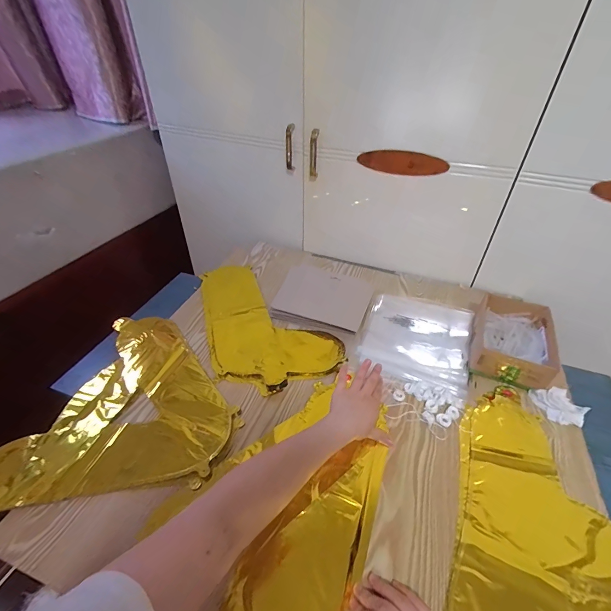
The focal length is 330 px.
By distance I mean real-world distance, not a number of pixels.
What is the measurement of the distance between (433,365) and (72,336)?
1.024 meters

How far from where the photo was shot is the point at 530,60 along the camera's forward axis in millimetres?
575

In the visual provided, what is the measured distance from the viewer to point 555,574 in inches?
15.86

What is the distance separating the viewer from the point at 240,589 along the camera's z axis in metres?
0.390

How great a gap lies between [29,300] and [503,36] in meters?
1.216

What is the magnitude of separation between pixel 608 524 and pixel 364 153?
75.4 centimetres

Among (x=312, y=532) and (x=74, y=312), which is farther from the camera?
(x=74, y=312)

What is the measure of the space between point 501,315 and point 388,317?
0.232m

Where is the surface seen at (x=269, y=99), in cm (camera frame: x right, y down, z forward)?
(-13.3, -75.5, 121.7)

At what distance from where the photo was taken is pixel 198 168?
116.5 centimetres

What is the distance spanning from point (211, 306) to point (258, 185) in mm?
756

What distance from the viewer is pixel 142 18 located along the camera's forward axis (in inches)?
37.13

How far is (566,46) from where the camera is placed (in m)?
0.556

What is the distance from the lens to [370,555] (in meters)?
0.416

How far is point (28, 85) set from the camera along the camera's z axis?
1.394m

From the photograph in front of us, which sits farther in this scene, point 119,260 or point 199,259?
point 199,259

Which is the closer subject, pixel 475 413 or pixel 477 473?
pixel 477 473

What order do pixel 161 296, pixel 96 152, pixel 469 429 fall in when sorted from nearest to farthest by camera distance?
pixel 469 429
pixel 161 296
pixel 96 152

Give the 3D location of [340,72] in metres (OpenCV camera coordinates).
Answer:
(0.073, -0.490, 0.699)

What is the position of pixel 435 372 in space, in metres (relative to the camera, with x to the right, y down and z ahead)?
(0.252, 0.129, 0.643)

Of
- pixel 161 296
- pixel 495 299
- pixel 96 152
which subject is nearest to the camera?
pixel 495 299

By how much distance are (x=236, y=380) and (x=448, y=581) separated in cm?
41.8

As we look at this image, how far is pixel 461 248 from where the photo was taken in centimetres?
81.6
